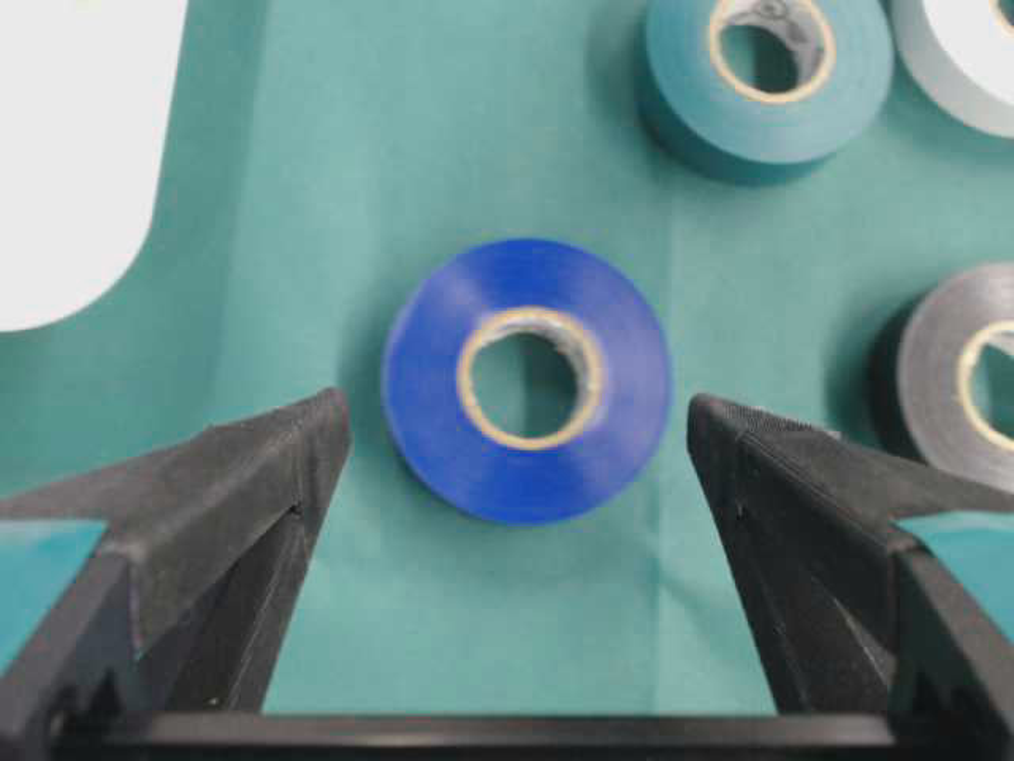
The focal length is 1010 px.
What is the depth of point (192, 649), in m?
0.130
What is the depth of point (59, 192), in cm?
26.7
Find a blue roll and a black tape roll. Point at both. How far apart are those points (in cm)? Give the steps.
Blue roll: pixel (547, 289), depth ≈ 25.9 cm
Black tape roll: pixel (927, 416), depth ≈ 26.5 cm
Gap across the image ≈ 10.6 cm
Depth gap = 26.5 − 25.9 = 0.6 cm
Total distance = √(gap across the image² + depth gap²) = √(10.6² + 0.6²) = 10.6 cm
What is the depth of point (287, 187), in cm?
27.6
